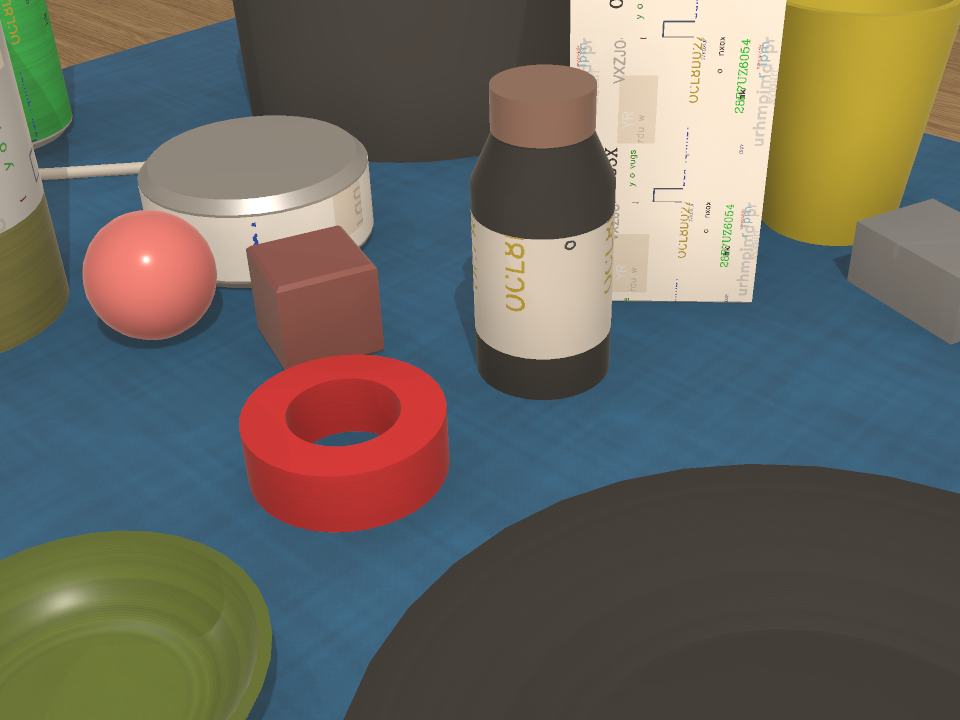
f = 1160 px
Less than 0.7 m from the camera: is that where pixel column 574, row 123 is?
yes
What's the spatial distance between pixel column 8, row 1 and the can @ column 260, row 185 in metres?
They're about 0.176 m apart.
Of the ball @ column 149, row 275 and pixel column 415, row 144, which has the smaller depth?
the ball @ column 149, row 275
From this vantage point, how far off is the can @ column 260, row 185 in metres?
Roughly 0.410 m from the viewpoint.
